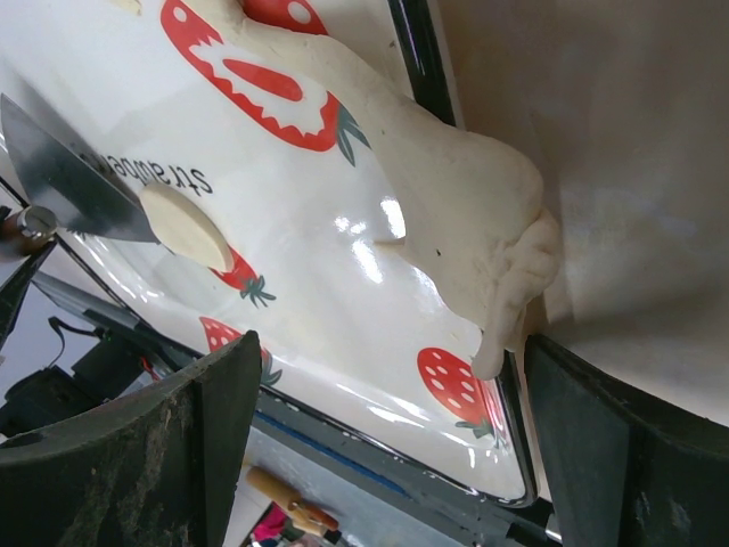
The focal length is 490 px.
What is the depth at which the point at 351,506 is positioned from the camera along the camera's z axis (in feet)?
1.836

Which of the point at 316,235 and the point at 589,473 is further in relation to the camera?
the point at 316,235

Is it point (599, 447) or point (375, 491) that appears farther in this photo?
point (375, 491)

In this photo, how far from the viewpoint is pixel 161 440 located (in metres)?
0.088

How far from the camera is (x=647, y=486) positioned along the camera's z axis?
7.3 cm

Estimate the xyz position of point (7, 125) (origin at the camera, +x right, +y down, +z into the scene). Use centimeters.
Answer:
(-18.3, -7.6, 26.8)

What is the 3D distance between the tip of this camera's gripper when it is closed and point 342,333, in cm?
7.3

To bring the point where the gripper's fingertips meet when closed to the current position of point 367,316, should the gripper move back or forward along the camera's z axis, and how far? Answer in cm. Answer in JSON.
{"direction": "forward", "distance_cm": 4.4}

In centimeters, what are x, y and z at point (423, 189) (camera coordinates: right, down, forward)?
(1.1, -1.5, 8.8)

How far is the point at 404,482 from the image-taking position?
35.8 centimetres

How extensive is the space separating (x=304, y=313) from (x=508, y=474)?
0.112m

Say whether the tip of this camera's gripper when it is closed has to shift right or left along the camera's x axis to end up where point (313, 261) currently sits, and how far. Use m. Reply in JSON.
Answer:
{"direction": "left", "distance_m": 0.027}

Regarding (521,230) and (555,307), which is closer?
(521,230)

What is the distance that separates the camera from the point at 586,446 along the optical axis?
0.097 m

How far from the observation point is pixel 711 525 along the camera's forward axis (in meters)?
0.057

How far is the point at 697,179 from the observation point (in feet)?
0.270

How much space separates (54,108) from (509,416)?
0.755 feet

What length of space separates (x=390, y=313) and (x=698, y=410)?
10.1cm

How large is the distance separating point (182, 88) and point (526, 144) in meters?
0.108

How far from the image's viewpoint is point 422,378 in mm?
203

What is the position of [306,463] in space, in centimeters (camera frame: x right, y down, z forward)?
(-6.0, 20.0, 52.4)

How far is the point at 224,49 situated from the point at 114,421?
92 millimetres

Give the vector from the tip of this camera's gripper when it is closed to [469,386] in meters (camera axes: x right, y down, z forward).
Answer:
(0.031, 0.022, 0.036)

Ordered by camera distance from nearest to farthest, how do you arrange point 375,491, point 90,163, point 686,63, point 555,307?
point 686,63, point 555,307, point 90,163, point 375,491

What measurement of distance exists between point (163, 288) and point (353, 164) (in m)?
0.261

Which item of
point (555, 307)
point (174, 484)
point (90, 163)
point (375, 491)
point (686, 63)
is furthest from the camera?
point (375, 491)

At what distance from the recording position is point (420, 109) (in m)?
0.082
